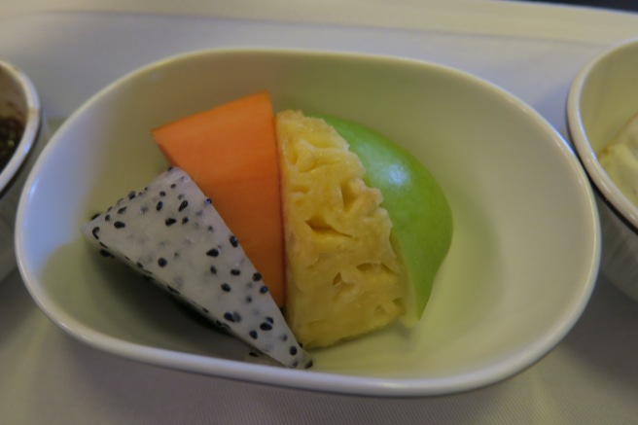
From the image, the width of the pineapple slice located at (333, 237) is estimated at 1.2 inches.
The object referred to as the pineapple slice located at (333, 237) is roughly 2.5 inches long.
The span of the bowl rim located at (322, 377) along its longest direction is 5.2 inches.
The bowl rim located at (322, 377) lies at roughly 6.4 inches from the camera.
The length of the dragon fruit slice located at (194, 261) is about 2.6 inches.
